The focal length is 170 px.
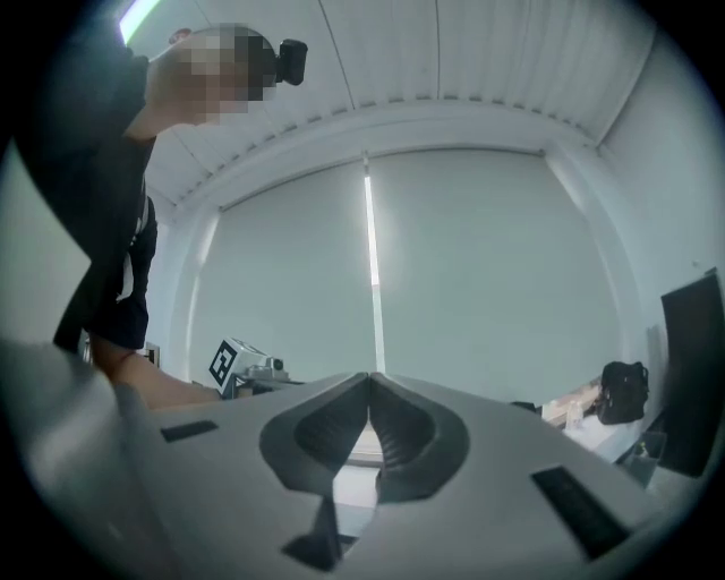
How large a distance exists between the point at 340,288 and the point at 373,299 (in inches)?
8.29

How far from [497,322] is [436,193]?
1.01 metres

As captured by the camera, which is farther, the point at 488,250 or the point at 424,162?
the point at 424,162

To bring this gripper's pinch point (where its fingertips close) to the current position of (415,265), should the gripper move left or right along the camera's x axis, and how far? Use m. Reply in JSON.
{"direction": "right", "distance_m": 0.297}

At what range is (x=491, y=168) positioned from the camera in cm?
110.5

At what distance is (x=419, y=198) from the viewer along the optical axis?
45.75 inches

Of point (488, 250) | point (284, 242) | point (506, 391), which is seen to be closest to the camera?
point (506, 391)

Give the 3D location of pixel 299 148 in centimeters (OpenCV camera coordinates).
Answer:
(-62.2, -127.8, 124.7)

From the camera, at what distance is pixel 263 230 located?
1.25 meters

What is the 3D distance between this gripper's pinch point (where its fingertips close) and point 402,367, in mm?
843

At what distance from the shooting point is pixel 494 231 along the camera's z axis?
1.01m

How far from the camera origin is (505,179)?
1.06 m

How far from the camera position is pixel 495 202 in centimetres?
106.8

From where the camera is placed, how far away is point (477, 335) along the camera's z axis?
0.84 meters

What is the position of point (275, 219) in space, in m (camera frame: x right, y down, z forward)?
(-0.769, -0.581, 1.274)

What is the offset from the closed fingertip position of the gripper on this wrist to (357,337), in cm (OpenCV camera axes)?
(-4.9, 21.4, 80.8)

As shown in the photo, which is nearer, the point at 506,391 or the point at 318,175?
the point at 506,391

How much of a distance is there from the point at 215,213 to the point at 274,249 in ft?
3.77

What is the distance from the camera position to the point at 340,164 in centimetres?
139.1

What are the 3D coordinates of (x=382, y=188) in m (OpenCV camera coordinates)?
(0.116, -0.791, 1.238)

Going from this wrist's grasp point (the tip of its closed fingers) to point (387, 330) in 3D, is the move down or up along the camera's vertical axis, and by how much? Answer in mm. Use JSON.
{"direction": "down", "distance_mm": 177}

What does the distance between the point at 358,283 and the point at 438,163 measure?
4.220 ft

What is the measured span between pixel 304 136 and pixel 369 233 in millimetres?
1172

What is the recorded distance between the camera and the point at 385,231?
1.11 m

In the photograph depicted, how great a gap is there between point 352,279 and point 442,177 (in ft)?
3.68

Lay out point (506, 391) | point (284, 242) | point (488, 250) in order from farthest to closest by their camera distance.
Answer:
point (284, 242)
point (488, 250)
point (506, 391)

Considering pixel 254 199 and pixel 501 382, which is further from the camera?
pixel 254 199
